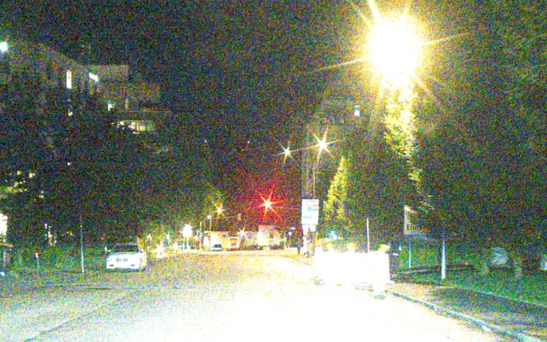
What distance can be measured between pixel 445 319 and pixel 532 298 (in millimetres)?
5815

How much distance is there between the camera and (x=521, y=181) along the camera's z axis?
2393 centimetres

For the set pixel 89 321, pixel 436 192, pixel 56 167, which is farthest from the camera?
pixel 56 167

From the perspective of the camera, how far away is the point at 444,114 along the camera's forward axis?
93.7ft

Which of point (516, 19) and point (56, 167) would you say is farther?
point (56, 167)

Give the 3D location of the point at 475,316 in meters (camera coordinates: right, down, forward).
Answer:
(4.18, 2.85, 20.69)

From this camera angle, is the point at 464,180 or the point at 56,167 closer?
the point at 464,180

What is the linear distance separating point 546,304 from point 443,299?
283 centimetres

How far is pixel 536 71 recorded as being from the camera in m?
20.3

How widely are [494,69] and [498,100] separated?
73cm

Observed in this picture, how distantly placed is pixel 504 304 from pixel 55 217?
112 feet

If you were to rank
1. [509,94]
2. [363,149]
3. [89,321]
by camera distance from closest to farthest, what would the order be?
[89,321] → [509,94] → [363,149]

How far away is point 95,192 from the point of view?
181 feet

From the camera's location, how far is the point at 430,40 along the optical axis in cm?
2939

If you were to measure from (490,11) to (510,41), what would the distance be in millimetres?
3944

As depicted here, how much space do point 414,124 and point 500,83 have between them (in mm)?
9631

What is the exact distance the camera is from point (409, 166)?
125ft

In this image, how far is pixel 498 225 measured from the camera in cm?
2907

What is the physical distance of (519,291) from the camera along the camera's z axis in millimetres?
27116

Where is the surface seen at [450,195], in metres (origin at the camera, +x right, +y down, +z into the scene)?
(5.75, 0.78, 32.92)

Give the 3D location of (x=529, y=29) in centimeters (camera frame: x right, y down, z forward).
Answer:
(519, -271, 2074)

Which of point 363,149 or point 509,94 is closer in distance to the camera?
point 509,94

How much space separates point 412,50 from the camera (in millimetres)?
34743
